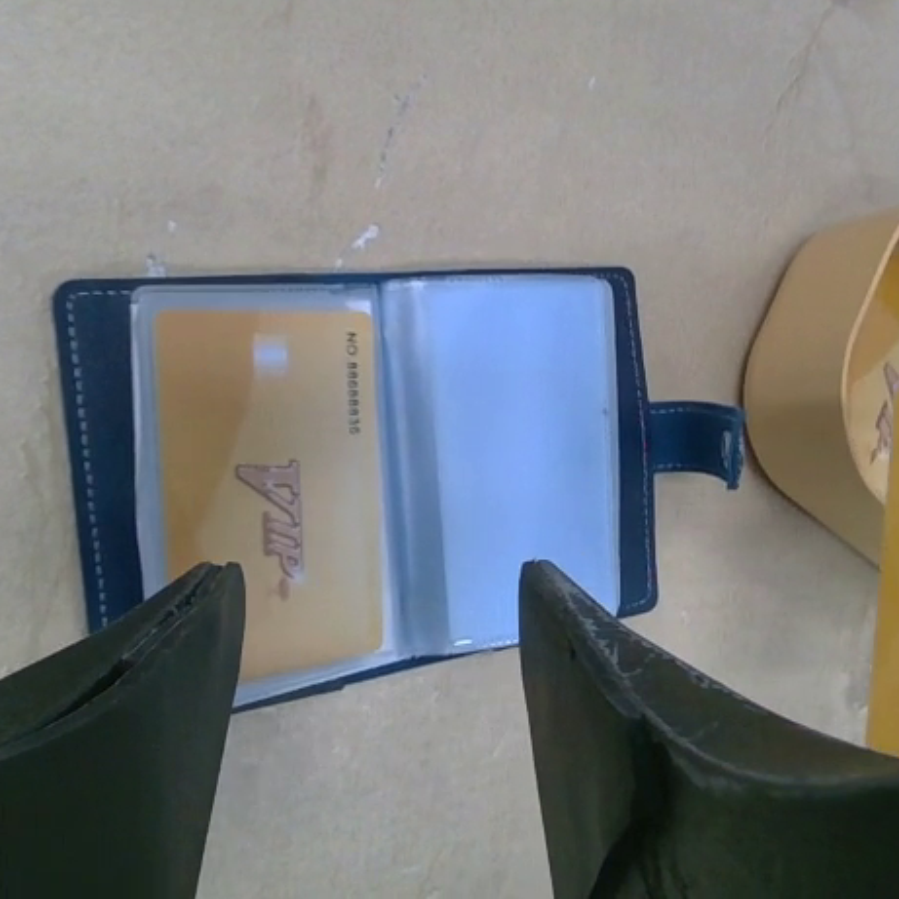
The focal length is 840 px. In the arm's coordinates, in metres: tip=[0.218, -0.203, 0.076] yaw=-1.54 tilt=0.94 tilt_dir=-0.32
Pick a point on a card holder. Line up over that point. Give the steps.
Card holder: pixel (463, 435)
Where the gripper would land: (291, 551)
Gap right in the image ≈ 0.045 m
Gap up in the image ≈ 0.029 m
Image right, in the arm's axes = (cos(yaw), sin(yaw)) = (cos(-1.54), sin(-1.54)) = (0.031, -1.000)
Image up, in the arm's axes = (-sin(yaw), cos(yaw)) = (1.000, 0.031)
Move = gap right × image right + gap up × image up = 0.045 × (0.031, -1.000) + 0.029 × (1.000, 0.031) = (0.030, -0.044) m
Target = tip + move = (0.218, -0.203) + (0.030, -0.044) = (0.248, -0.247) m
Length of the move = √(0.030² + (-0.044)²) = 0.053 m
Lined up already (within 0.02 m)? 0.053 ≥ 0.02, so no
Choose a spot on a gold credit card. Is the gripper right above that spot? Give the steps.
Gold credit card: pixel (268, 431)
Where the gripper would land: (291, 551)
Gap right in the image ≈ -0.006 m
Gap up in the image ≈ 0.028 m
Image right, in the arm's axes = (cos(yaw), sin(yaw)) = (cos(-1.54), sin(-1.54)) = (0.031, -1.000)
Image up, in the arm's axes = (-sin(yaw), cos(yaw)) = (1.000, 0.031)
Move = gap right × image right + gap up × image up = -0.006 × (0.031, -1.000) + 0.028 × (1.000, 0.031) = (0.028, 0.007) m
Target = tip + move = (0.218, -0.203) + (0.028, 0.007) = (0.246, -0.196) m
Length of the move = √(0.028² + 0.007²) = 0.029 m
Lined up (within 0.02 m)? 0.029 ≥ 0.02, so no
